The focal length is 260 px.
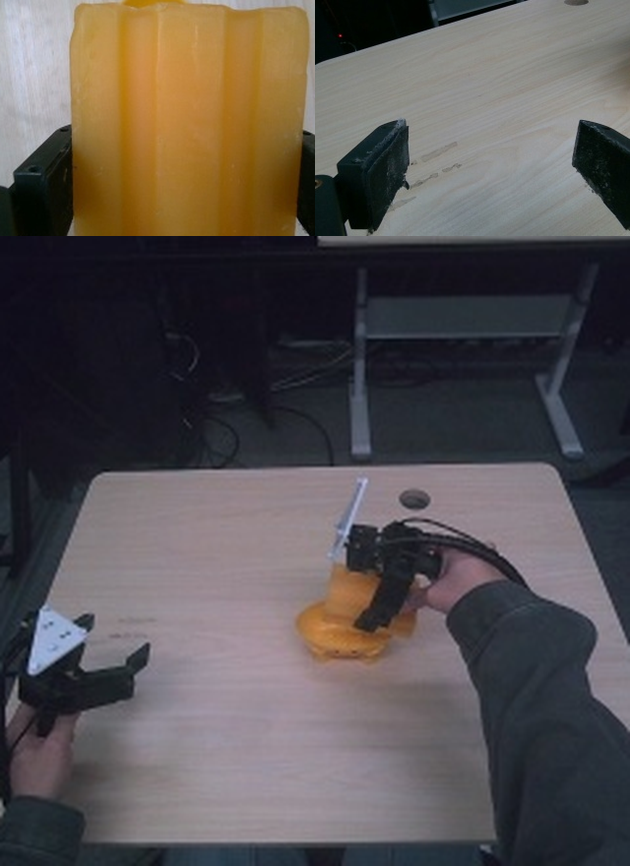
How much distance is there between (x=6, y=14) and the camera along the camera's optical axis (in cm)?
19.3

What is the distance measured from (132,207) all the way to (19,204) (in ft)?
0.097

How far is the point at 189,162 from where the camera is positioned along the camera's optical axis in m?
0.072

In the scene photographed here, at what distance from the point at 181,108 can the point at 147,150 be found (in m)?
0.015

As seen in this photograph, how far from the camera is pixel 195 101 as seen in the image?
70mm

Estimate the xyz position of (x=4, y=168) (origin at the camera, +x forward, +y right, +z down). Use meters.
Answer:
(0.193, -0.115, 0.038)

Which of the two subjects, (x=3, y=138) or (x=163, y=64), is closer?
(x=163, y=64)

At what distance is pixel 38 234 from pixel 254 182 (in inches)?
2.40

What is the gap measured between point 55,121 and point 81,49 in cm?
13.8

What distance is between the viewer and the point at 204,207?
7.4 cm

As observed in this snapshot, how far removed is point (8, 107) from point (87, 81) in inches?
6.01

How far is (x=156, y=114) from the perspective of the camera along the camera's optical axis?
0.232ft

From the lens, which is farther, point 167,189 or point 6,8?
point 6,8

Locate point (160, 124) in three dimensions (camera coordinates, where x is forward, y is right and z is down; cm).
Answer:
(7.1, 0.1, 0.2)

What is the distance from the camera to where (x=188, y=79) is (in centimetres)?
6.9

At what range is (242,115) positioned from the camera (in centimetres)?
7.3

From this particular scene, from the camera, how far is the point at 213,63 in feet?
0.229

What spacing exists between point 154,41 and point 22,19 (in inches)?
6.66

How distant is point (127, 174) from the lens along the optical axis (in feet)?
0.245

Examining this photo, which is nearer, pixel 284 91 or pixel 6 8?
pixel 284 91

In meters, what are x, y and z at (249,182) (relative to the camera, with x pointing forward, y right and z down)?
(0.075, 0.027, 0.019)
